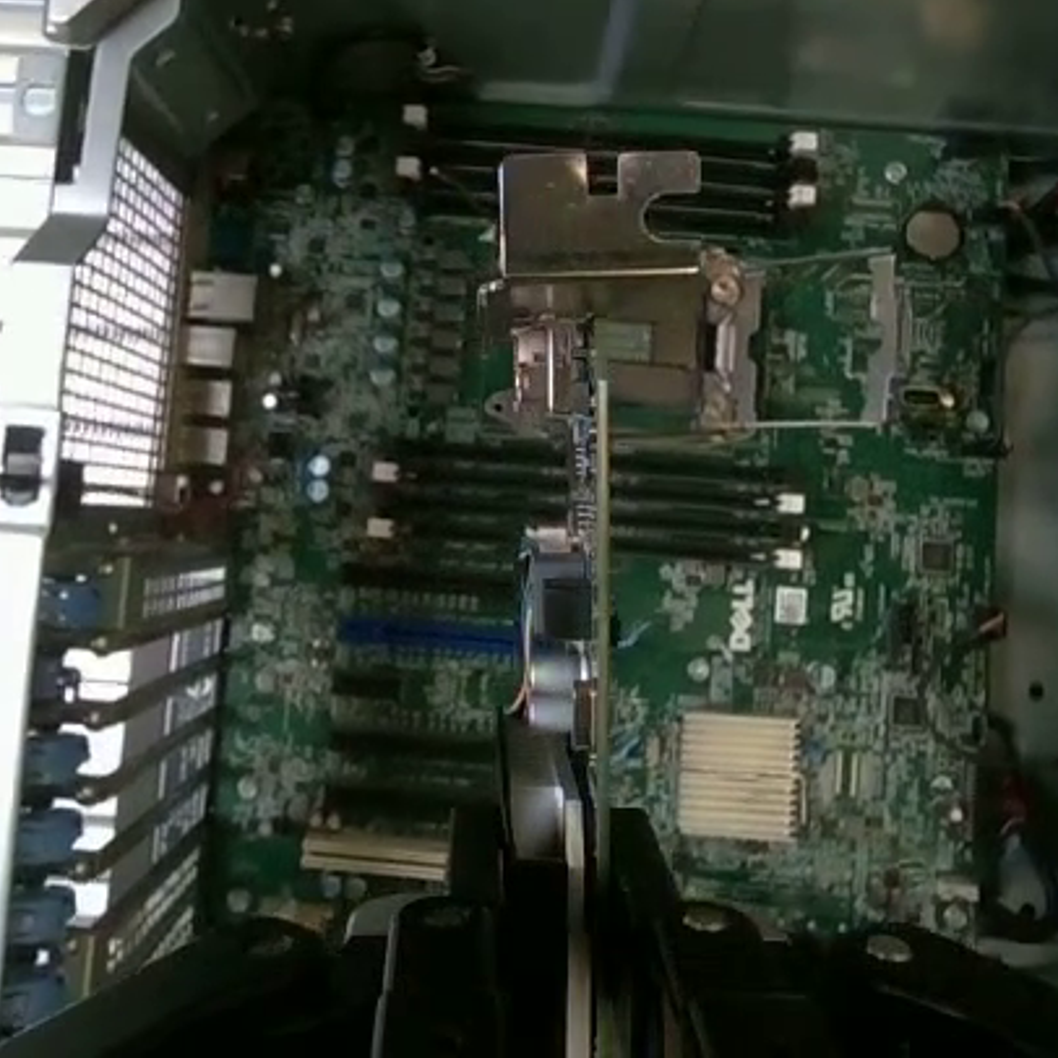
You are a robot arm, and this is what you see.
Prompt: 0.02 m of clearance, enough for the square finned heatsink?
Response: No.

